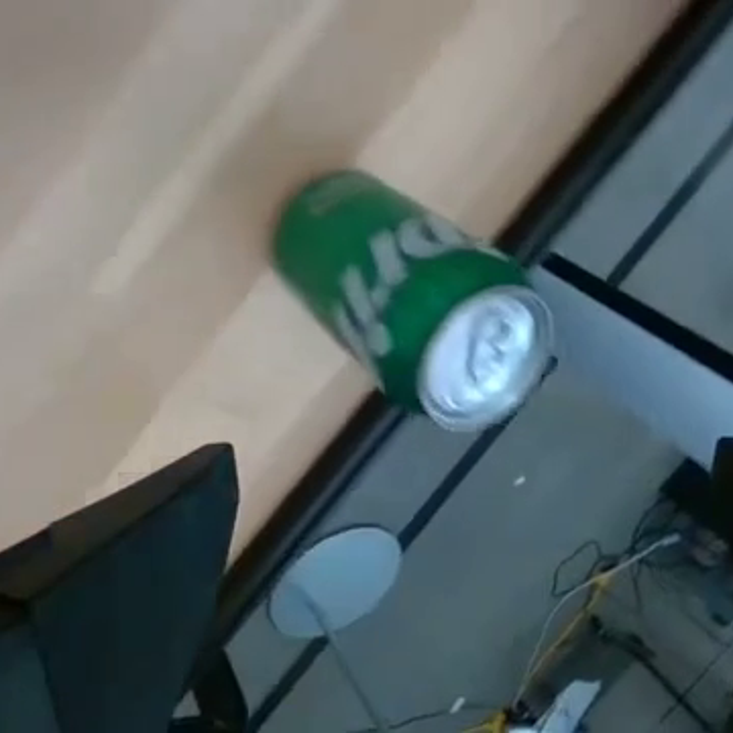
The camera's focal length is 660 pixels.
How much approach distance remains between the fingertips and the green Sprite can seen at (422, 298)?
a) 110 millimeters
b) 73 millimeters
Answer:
a) 110 millimeters
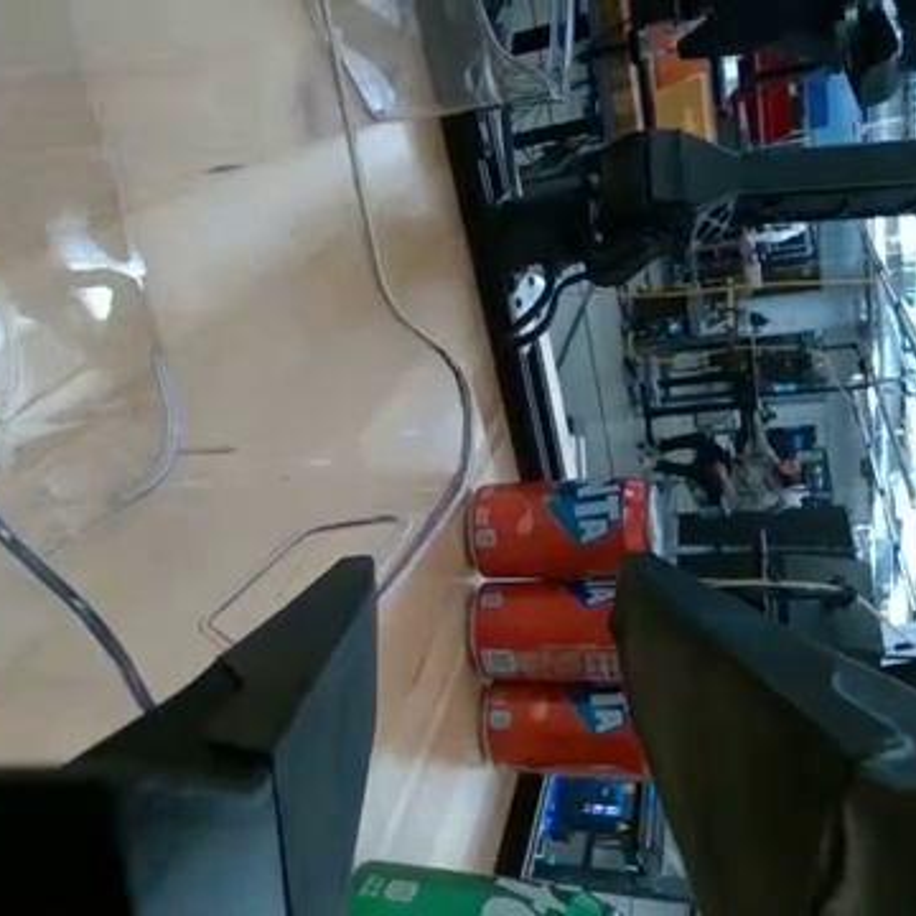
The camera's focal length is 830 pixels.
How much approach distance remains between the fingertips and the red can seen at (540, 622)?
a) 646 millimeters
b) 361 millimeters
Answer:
b) 361 millimeters
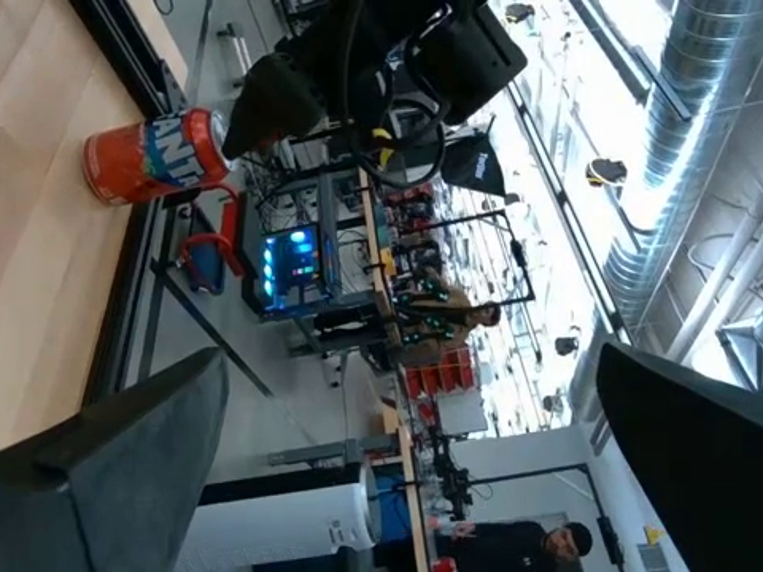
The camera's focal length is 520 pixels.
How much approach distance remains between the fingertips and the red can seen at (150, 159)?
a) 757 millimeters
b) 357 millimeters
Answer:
b) 357 millimeters
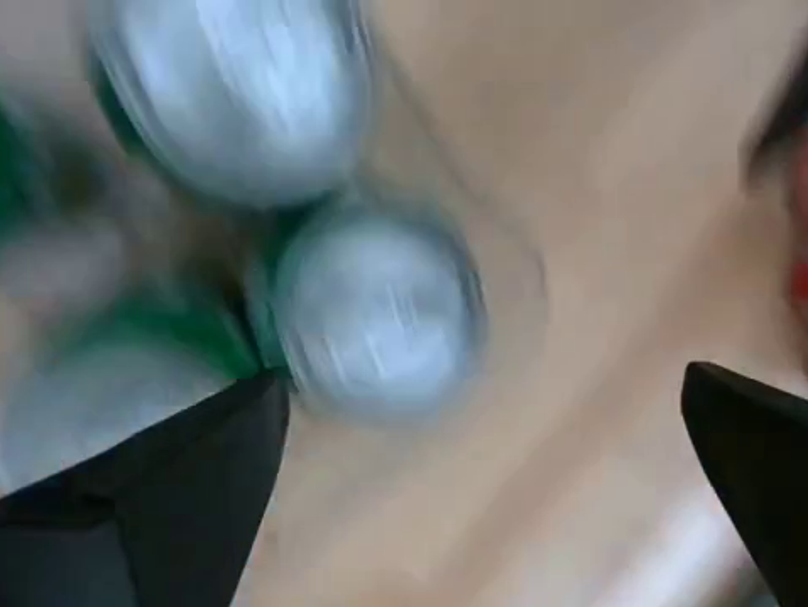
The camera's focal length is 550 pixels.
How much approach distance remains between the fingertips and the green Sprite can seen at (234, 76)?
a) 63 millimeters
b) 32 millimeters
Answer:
b) 32 millimeters
